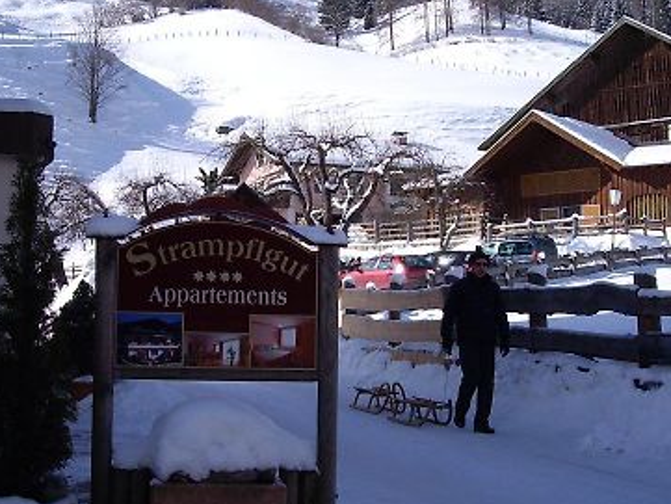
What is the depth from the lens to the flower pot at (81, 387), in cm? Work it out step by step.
Edges: (80, 376), (80, 401)
Real size parallel to the image plane ≈ 25.2 cm
Size in pixels = 401 - 376 = 25 px
Focal length ≈ 1040 px
Depth = focal length × real size / size in pixels = 1040 × 25.2 / 25 = 1048.3 cm
